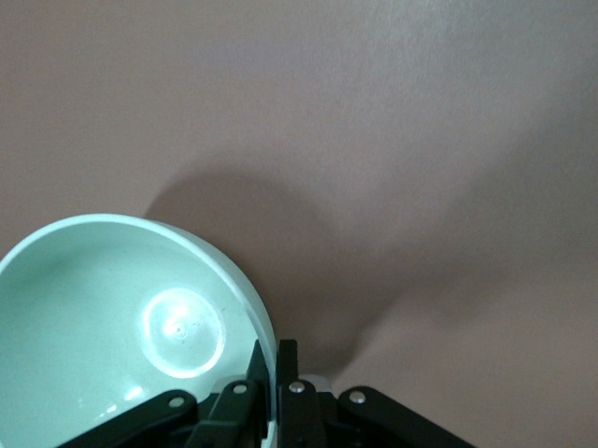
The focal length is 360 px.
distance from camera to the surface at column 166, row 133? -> 18.7 centimetres
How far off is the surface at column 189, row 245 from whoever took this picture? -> 13.7 centimetres
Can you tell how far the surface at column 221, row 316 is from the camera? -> 18.3 centimetres
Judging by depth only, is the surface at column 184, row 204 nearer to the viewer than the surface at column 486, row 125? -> no
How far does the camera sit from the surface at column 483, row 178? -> 15.9 centimetres
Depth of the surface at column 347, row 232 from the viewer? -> 17.5 centimetres
